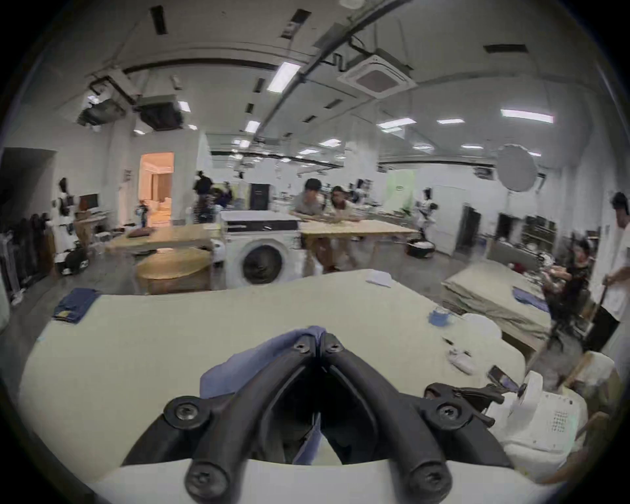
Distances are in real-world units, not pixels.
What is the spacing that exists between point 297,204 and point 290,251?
3.142ft

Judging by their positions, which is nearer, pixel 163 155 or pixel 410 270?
pixel 410 270

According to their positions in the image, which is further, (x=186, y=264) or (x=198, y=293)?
(x=186, y=264)

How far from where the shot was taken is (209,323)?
0.593 metres

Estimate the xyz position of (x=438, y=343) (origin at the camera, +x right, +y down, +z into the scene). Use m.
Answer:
(0.471, 0.350, 0.562)

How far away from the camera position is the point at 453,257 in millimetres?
4165

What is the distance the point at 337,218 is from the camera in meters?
2.077

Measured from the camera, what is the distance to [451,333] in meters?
0.619

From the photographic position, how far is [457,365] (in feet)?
1.407

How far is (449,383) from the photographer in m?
0.378

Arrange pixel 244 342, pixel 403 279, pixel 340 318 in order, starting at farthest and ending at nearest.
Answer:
pixel 403 279, pixel 340 318, pixel 244 342

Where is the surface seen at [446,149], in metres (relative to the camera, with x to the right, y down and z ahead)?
(6.119, -4.805, 6.463)

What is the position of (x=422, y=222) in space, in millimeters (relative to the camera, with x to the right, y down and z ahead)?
(2333, -663, 3633)

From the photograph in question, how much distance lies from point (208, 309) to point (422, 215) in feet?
13.370

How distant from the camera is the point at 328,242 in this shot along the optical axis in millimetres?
2326

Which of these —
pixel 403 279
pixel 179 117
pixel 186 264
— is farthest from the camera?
pixel 179 117

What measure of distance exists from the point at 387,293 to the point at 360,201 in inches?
146.47

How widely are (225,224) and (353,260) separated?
182.6 cm

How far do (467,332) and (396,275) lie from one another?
2230mm

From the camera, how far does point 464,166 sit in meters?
5.943

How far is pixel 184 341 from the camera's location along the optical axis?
1.557 feet

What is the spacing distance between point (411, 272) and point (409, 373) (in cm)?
286.7

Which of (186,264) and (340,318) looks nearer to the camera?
(340,318)
